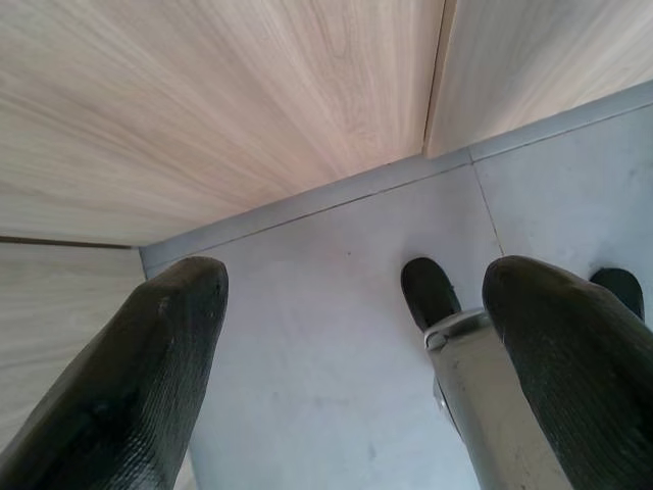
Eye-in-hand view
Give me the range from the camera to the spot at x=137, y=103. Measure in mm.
Roughly 275 mm.
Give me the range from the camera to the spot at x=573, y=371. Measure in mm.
Roughly 68 mm.
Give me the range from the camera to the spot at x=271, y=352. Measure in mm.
Roughly 681 mm.
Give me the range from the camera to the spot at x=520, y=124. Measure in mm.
Roughly 583 mm.
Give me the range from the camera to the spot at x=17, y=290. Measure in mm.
Roughly 462 mm.
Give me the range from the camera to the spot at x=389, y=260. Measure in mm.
Roughly 650 mm.
